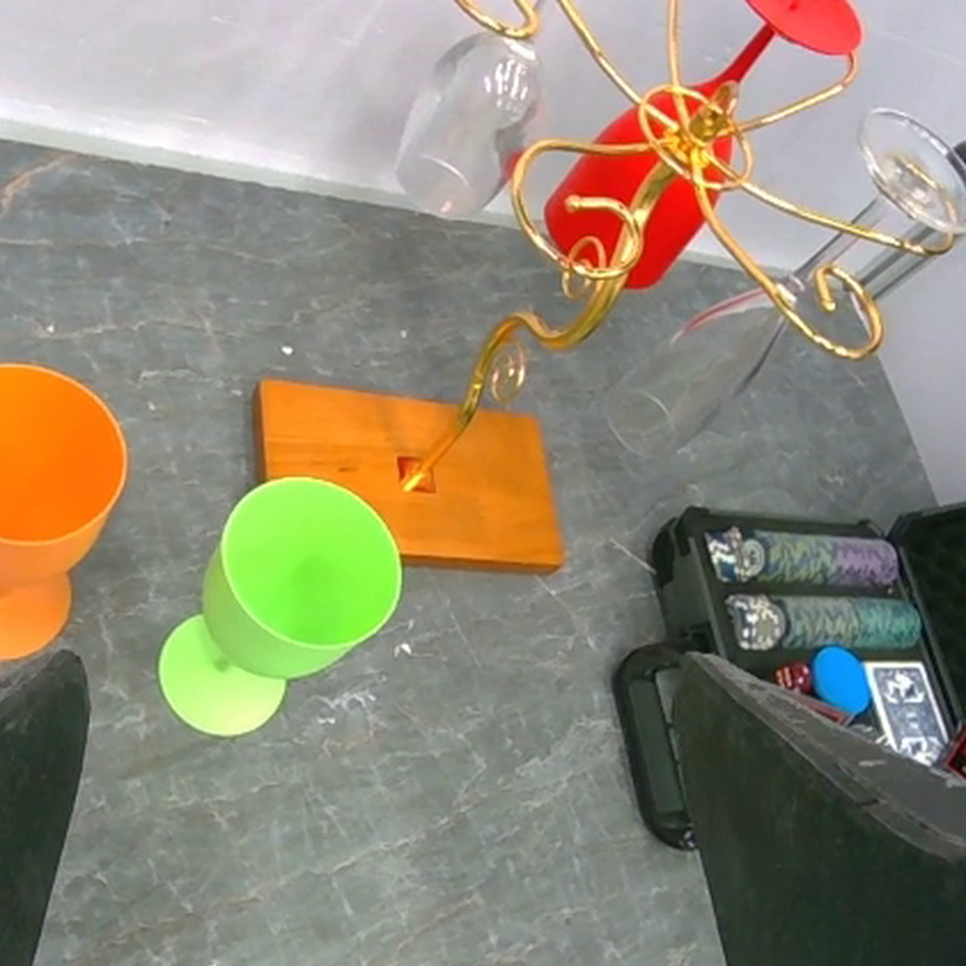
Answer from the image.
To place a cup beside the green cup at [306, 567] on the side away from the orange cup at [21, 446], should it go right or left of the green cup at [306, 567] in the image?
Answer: Right
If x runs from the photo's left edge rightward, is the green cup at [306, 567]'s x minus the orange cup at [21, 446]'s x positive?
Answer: Yes
